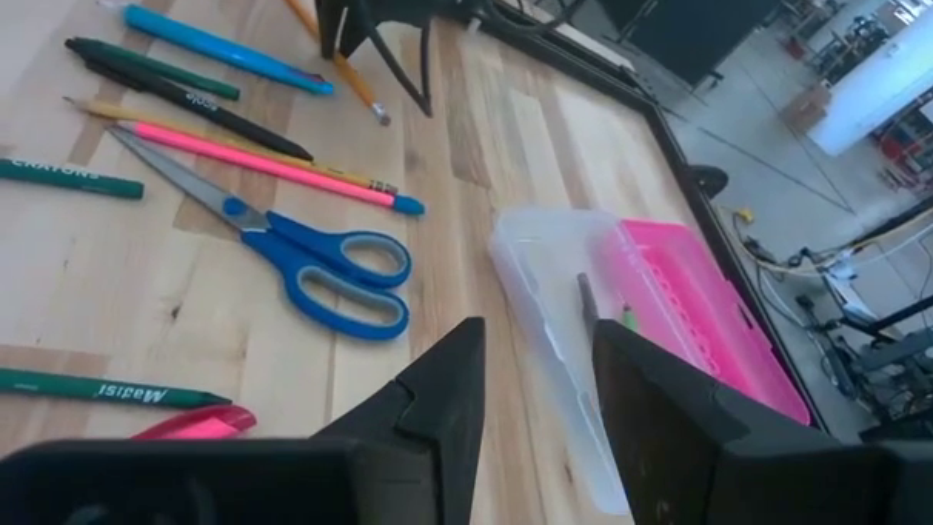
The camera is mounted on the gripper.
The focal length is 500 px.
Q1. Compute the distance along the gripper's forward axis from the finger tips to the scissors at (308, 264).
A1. To be level with the scissors at (308, 264), the gripper must still advance 16.4 centimeters.

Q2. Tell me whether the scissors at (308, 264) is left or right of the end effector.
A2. With the gripper as reference, the scissors at (308, 264) sit to the left.

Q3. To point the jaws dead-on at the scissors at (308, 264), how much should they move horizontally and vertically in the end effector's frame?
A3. In the gripper frame, pointing the fingers straight at the scissors at (308, 264) calls for a shift of 11.4 centimeters to the left and 5.0 centimeters down.

